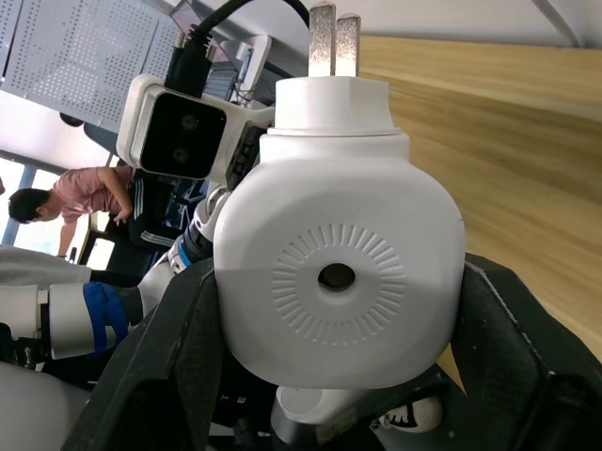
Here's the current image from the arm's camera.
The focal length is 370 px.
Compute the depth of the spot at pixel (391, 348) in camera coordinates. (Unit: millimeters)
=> 85
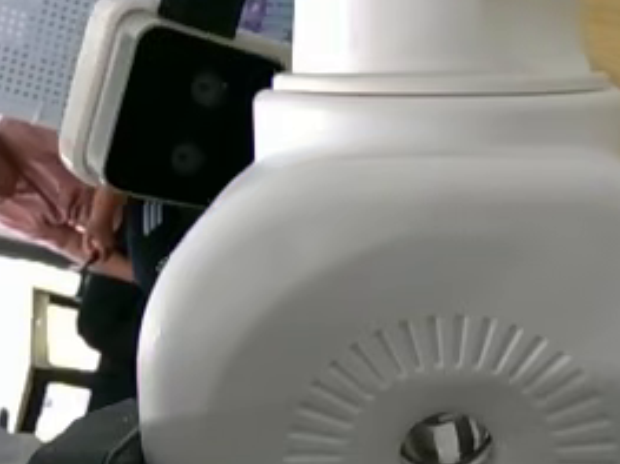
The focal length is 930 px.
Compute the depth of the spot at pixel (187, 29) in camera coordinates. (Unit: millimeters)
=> 217
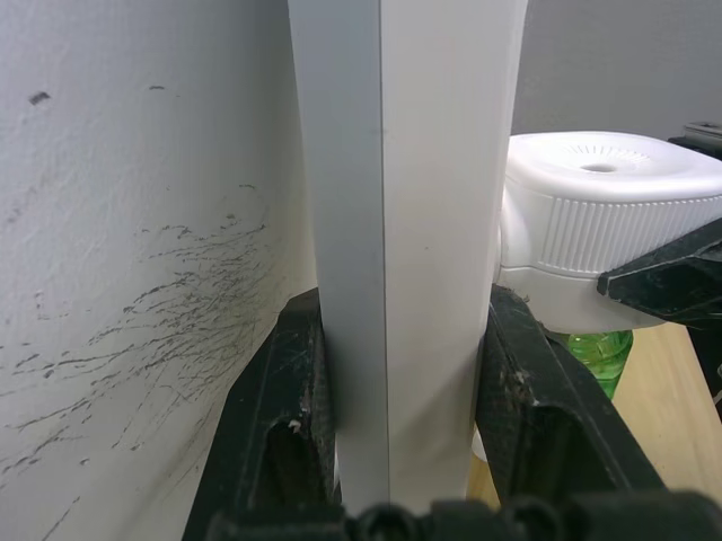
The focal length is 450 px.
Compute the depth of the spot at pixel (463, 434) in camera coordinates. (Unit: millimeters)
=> 83
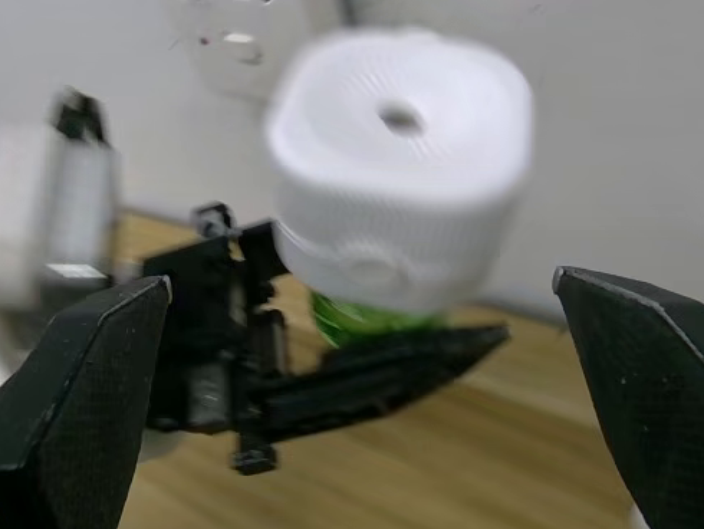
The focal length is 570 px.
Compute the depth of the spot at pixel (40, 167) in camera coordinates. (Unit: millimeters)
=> 126
